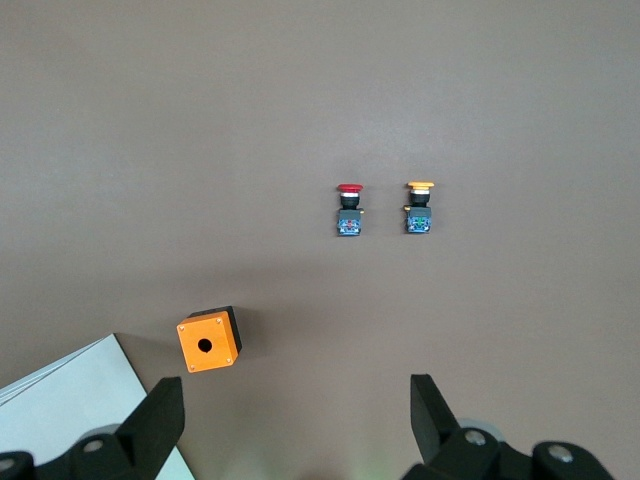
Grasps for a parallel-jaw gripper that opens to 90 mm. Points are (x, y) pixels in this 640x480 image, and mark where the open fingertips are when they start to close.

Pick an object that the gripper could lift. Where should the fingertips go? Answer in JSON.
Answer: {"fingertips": [[332, 209], [368, 210]]}

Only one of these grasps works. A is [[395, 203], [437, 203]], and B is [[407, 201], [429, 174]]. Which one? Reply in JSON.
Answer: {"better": "A", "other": "finger_hits_object"}

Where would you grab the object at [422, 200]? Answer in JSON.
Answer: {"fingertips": [[399, 206], [433, 208]]}

